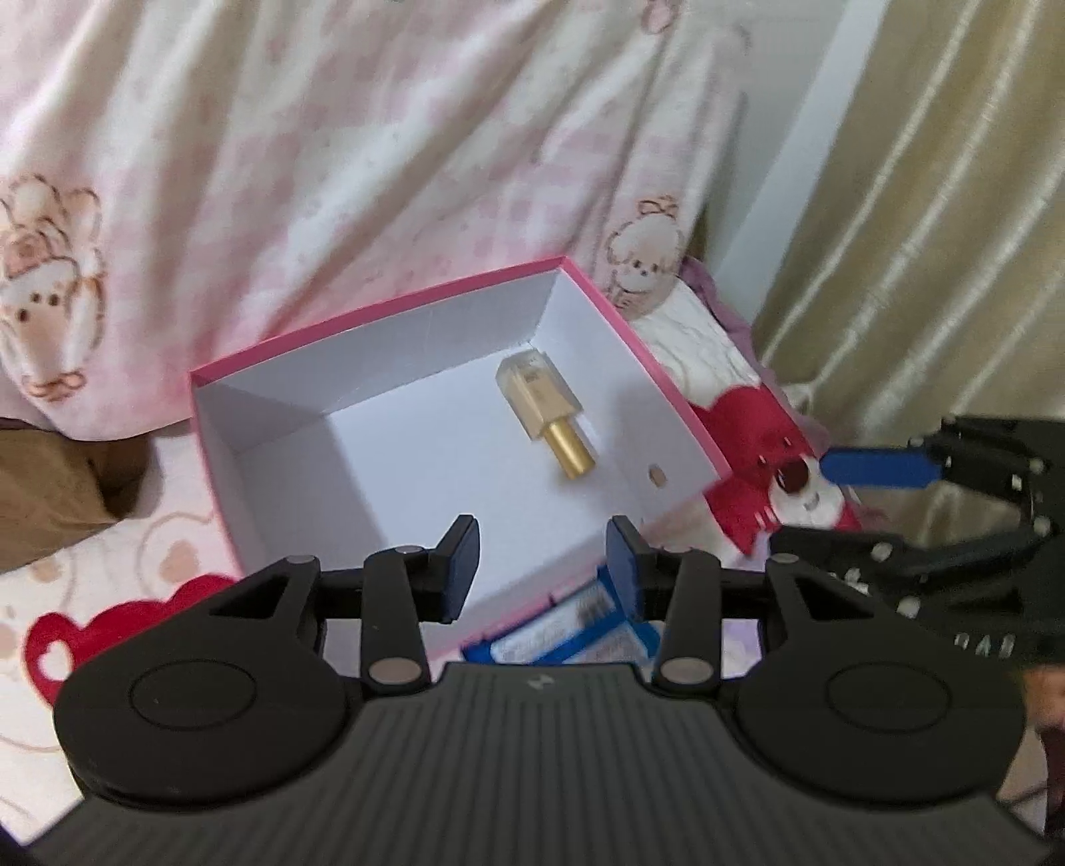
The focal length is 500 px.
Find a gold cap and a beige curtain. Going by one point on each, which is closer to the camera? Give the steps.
Gold cap: at (572, 449), depth ≈ 37.9 cm
Beige curtain: at (932, 200), depth ≈ 46.2 cm
Comparison: 37.9 < 46.2
Answer: gold cap
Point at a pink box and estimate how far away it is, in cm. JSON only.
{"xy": [373, 312], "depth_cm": 30.3}
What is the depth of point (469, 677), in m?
0.06
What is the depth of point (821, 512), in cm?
42.8
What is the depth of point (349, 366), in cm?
33.3
